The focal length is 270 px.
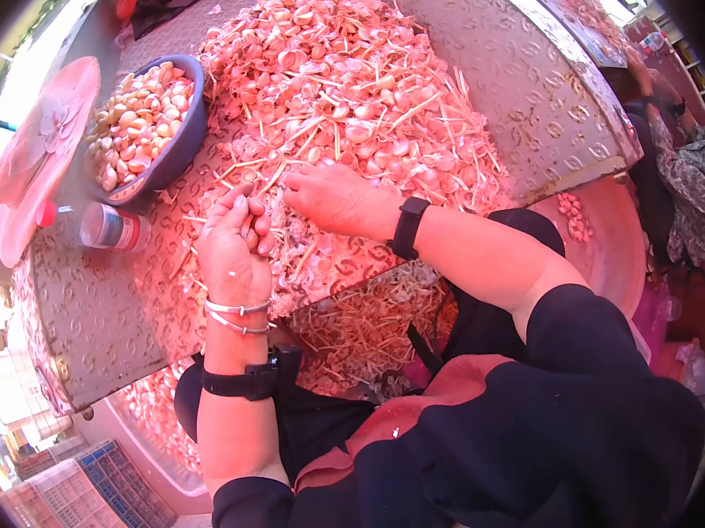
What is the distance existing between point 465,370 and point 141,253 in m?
0.54

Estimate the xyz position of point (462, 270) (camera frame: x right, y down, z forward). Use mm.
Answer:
(106, 5, 247)

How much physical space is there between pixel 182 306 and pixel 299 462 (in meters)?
0.30

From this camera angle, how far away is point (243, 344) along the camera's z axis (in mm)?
221

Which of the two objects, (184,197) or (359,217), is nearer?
(359,217)

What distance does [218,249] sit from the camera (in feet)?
0.68

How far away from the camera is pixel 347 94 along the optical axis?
323 millimetres

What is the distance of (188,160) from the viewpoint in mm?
366

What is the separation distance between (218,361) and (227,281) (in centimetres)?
7.3

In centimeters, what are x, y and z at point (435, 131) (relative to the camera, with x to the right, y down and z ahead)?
(12.1, -19.4, 34.8)

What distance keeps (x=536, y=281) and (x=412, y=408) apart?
0.609ft

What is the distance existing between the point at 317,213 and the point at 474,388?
0.840 ft

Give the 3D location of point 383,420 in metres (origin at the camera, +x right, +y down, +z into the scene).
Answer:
(0.040, 0.194, 0.296)

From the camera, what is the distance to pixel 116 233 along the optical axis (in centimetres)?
28.4

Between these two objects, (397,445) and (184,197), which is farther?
(184,197)

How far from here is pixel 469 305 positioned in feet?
1.12

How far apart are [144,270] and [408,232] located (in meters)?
0.43

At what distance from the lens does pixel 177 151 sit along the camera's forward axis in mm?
301

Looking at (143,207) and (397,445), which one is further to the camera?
(143,207)

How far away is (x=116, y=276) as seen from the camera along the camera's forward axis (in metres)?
0.33

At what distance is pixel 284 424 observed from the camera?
0.917ft
